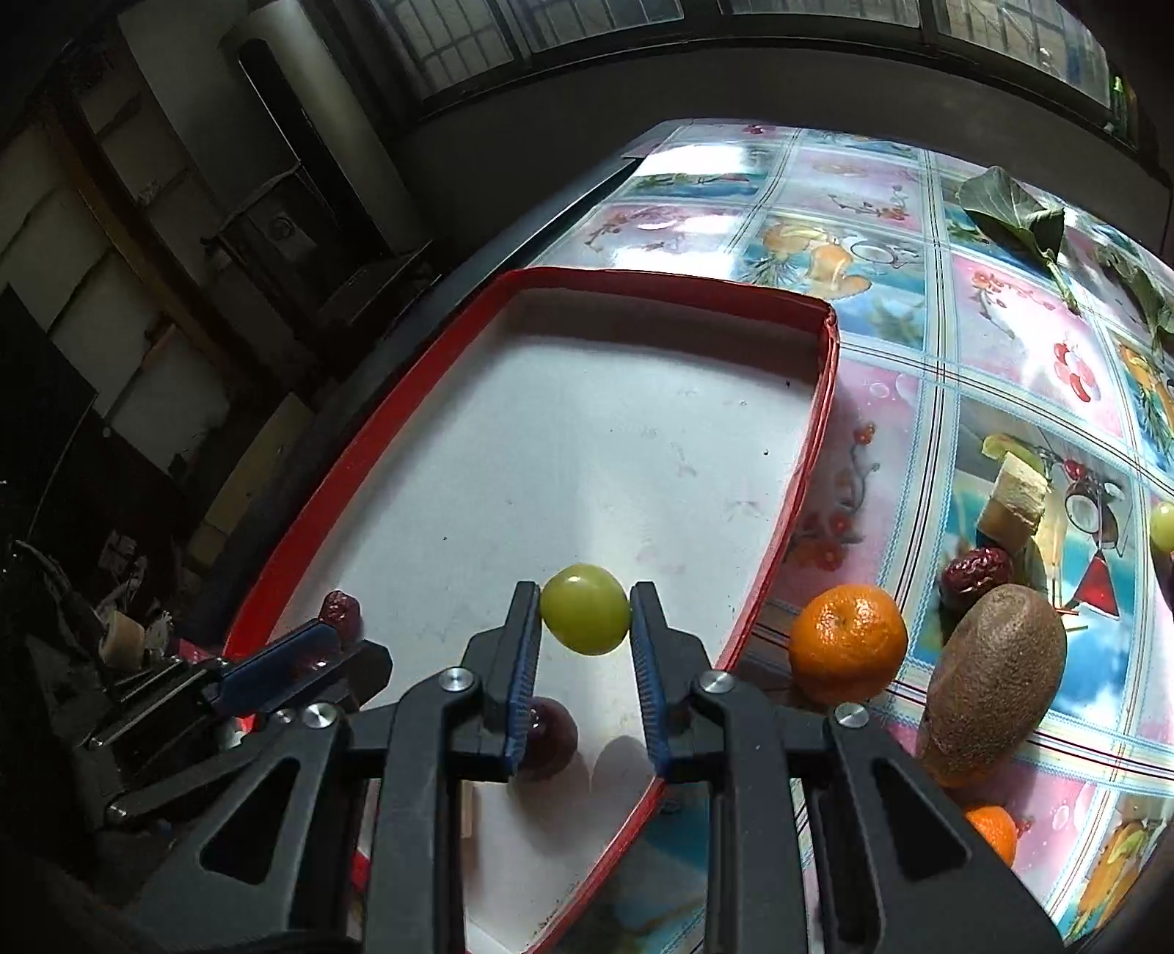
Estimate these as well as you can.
After releasing the orange at (850,641), which way in the camera image should the wrist move to get to the green grape at (585,601), left or right?
Answer:
left
For someone standing across from the camera and looking straight back at it, is the orange at (850,641) to the left or right of the green grape at (585,601)?
Answer:
left
